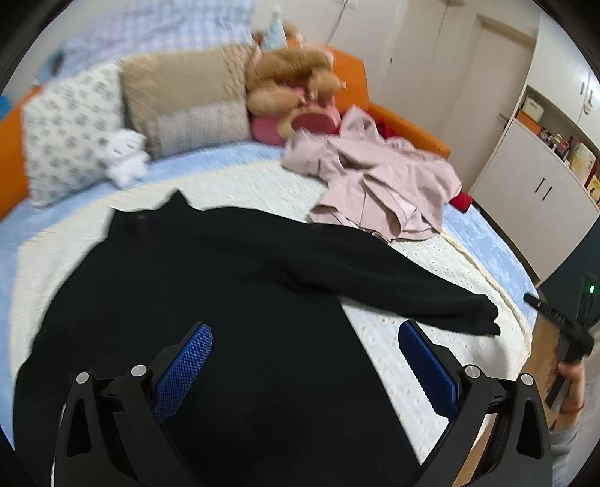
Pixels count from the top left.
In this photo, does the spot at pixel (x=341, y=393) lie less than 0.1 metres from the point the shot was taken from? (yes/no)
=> no
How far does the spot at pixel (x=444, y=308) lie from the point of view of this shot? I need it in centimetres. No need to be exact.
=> Roughly 37 centimetres from the viewpoint.
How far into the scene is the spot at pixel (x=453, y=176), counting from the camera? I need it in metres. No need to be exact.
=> Depth: 0.62 metres.
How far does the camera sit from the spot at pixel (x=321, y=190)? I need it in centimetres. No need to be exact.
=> Around 58 centimetres.
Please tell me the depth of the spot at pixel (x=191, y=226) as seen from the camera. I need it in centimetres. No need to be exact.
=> 40 centimetres, roughly.
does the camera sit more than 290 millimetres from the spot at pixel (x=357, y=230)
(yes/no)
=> yes
